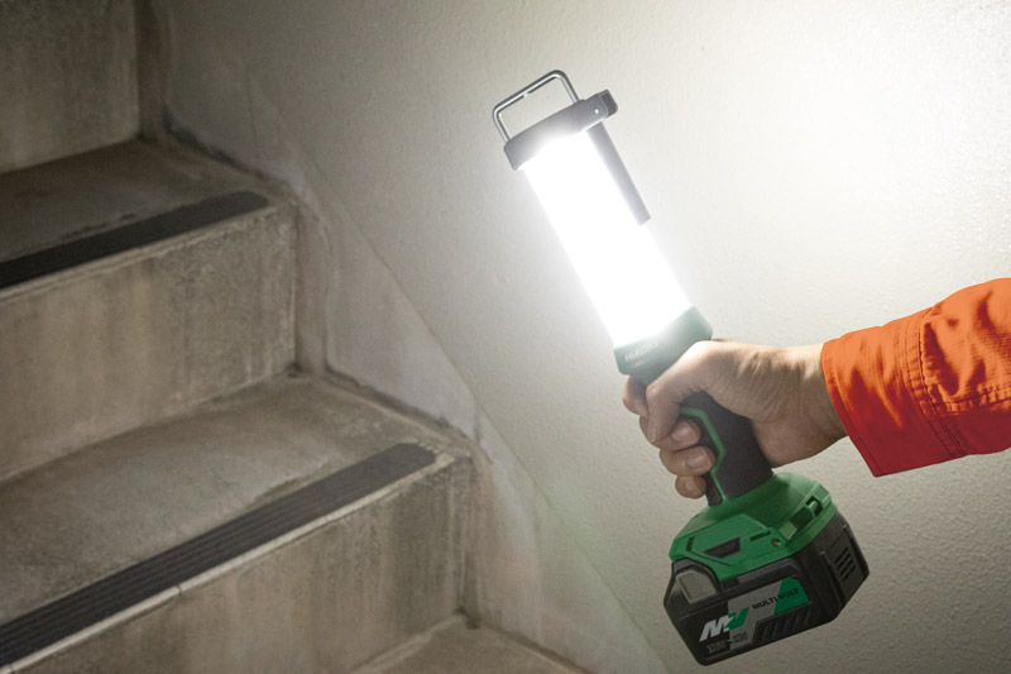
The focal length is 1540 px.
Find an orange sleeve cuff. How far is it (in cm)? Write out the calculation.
Pixel: (886, 397)
Edges: (858, 330), (914, 467)
Size in pixels = sqrt((914 - 858)**2 + (467 - 330)**2) = 148 px
Actual size ~ 9.0 cm
Distance = focal length * actual size / size in pixels = 1540 * 9.0 / 148 = 93.6 cm
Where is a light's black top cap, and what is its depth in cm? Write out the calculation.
Pixel: (559, 127)
Edges: (506, 154), (613, 98)
Size in pixels = sqrt((613 - 506)**2 + (154 - 98)**2) = 121 px
Actual size ~ 7.6 cm
Distance = focal length * actual size / size in pixels = 1540 * 7.6 / 121 = 96.7 cm
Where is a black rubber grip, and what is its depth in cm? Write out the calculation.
Pixel: (733, 449)
Edges: (700, 392), (747, 492)
Size in pixels = sqrt((747 - 700)**2 + (492 - 392)**2) = 110 px
Actual size ~ 7.3 cm
Distance = focal length * actual size / size in pixels = 1540 * 7.3 / 110 = 102.2 cm
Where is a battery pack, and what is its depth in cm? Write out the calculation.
Pixel: (765, 596)
Edges: (674, 626), (866, 563)
Size in pixels = sqrt((866 - 674)**2 + (626 - 563)**2) = 202 px
Actual size ~ 13.4 cm
Distance = focal length * actual size / size in pixels = 1540 * 13.4 / 202 = 102.2 cm
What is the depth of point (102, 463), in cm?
141.5
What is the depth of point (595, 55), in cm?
109.8
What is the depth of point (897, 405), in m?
0.923
